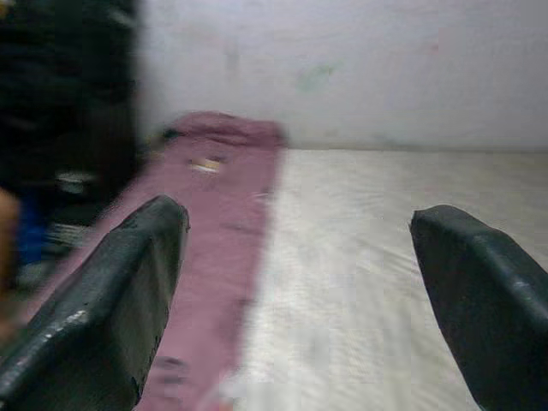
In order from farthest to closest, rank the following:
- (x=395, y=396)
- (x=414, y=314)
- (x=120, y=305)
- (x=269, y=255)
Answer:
(x=269, y=255) > (x=414, y=314) > (x=395, y=396) > (x=120, y=305)

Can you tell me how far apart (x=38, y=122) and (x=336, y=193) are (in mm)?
868

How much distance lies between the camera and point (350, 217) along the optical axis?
0.928 m

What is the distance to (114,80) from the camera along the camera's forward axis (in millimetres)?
1013

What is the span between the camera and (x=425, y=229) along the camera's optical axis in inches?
3.80

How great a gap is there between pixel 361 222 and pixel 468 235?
85.5 cm

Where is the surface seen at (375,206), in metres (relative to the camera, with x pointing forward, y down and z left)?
(0.981, 0.015, -0.285)

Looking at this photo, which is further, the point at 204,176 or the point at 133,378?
the point at 204,176

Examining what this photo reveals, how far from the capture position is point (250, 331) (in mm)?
590

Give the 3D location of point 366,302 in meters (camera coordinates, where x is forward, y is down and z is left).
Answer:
(0.653, 0.189, -0.174)

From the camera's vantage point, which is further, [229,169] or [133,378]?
[229,169]

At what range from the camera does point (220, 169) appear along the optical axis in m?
1.130

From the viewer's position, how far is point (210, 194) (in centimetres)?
97.5

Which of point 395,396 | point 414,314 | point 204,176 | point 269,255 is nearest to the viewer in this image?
point 395,396

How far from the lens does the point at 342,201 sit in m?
1.006

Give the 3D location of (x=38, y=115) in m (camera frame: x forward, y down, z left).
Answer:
(0.960, -0.238, 0.649)

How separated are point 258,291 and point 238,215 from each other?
25.8 centimetres

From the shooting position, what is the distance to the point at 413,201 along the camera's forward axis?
101.0cm

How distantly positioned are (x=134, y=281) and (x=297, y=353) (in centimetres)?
54.2

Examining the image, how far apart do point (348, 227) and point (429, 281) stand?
80.3cm

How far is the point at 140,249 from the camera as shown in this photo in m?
0.070

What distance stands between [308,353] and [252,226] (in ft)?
1.176
